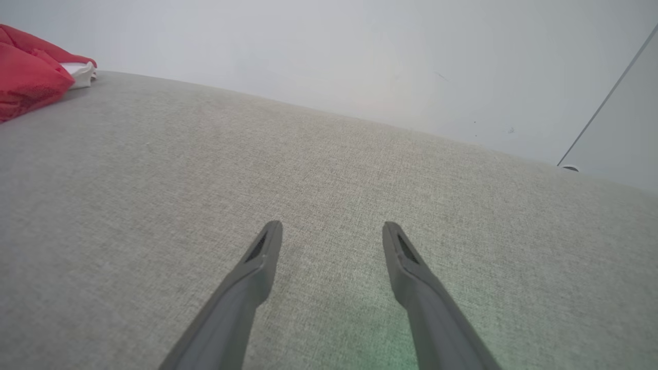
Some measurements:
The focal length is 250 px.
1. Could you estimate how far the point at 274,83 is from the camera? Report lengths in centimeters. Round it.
57 centimeters
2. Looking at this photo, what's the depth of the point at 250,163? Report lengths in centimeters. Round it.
19 centimeters
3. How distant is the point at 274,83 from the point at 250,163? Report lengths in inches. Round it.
17 inches
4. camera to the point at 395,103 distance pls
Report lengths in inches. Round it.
20 inches
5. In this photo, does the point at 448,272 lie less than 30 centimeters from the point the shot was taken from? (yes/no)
yes
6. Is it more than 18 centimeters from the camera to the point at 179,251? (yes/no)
no
